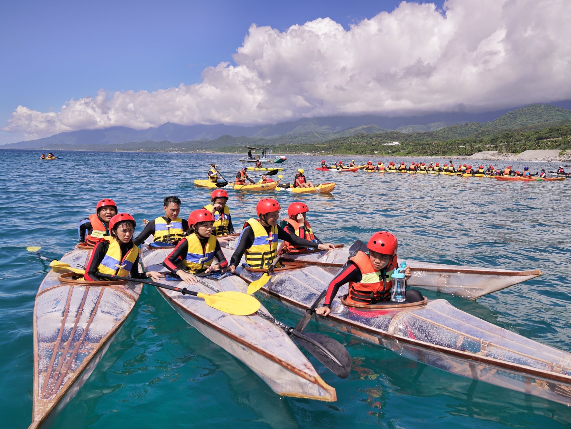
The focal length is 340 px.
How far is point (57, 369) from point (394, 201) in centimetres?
2058

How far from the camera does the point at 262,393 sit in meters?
4.68

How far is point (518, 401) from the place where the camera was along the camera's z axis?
4.46 meters

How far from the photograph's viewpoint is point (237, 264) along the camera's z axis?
7180 millimetres

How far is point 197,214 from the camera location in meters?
6.81

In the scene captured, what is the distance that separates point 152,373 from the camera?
5.23 meters

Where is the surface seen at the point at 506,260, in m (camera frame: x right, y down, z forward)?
(6.84, 1.43, 10.43)

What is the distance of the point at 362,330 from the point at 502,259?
7384mm

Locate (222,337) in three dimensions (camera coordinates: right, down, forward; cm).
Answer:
(-99, 193, 533)

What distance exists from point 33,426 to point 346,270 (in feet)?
14.1

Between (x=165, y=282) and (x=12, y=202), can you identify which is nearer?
(x=165, y=282)

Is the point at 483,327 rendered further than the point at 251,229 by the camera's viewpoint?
No

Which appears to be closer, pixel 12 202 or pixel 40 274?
pixel 40 274

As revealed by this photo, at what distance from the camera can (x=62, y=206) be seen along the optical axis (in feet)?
61.0

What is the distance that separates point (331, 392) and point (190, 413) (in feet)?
6.41

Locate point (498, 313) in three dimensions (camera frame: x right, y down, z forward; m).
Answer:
(4.47, 2.09, 7.11)

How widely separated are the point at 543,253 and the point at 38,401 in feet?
44.2

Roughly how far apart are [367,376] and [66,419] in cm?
407

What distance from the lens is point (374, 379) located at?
5.04 m

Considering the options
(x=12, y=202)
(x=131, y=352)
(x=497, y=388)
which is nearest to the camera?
(x=497, y=388)

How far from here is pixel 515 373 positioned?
435 cm

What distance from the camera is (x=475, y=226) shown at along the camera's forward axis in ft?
49.3

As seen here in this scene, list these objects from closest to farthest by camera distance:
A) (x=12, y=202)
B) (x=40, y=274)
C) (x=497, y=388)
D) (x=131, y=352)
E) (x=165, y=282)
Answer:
(x=497, y=388)
(x=131, y=352)
(x=165, y=282)
(x=40, y=274)
(x=12, y=202)
